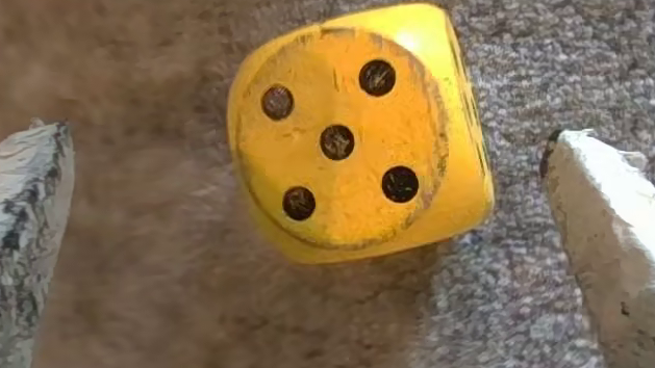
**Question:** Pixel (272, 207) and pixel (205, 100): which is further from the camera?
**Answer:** Pixel (205, 100).

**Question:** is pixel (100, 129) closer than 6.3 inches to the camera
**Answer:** No.

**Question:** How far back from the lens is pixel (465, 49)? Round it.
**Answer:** Around 7 inches.

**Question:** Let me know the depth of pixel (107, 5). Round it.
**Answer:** Around 8 inches.

